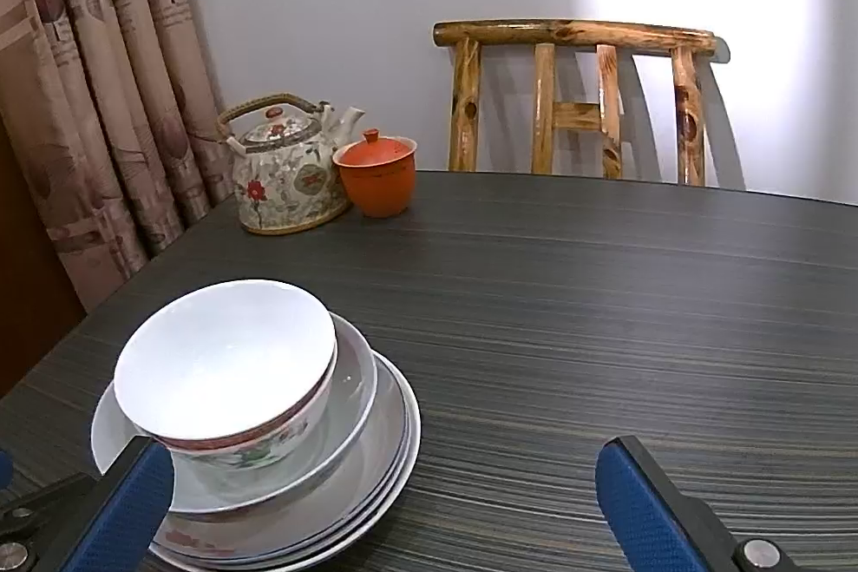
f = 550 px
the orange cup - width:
2.9 inches.
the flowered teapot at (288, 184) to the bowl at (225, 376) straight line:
12.7 inches.
